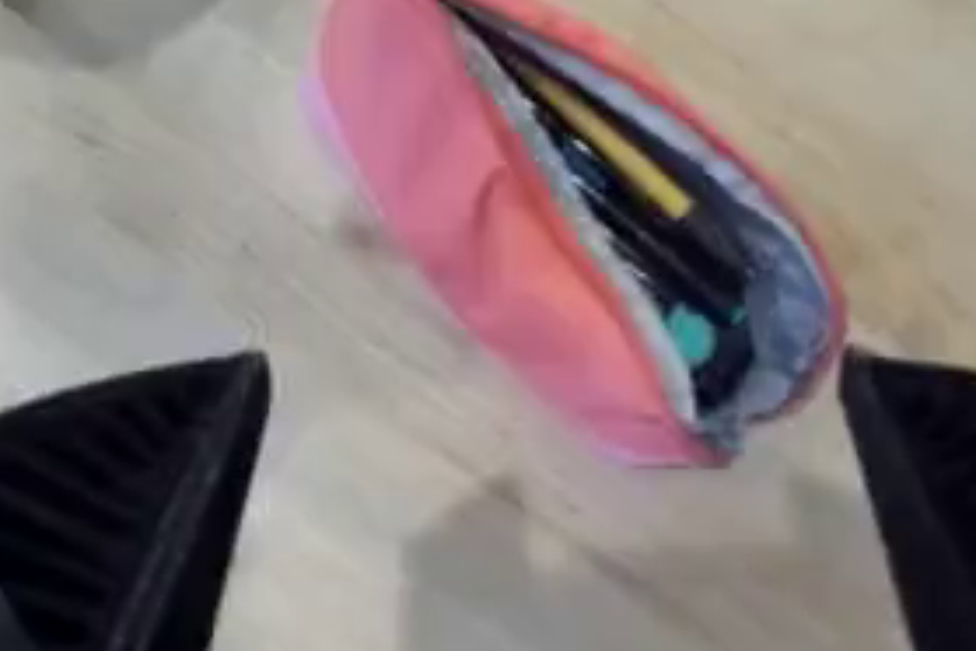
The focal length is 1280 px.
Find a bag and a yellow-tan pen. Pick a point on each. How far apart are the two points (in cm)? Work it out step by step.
Bag: at (522, 236), depth ≈ 43.5 cm
Yellow-tan pen: at (603, 141), depth ≈ 46.2 cm
Difference across the image ≈ 4.5 cm
Depth difference = 46.2 - 43.5 = 2.7 cm
Total distance = √(difference across the image² + depth difference²) = √(4.5² + 2.7²) = 5.2 cm
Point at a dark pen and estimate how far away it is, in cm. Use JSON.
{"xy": [666, 246], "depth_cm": 47.1}
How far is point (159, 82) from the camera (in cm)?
51.4
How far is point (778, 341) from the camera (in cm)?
45.3
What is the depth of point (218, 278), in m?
0.499
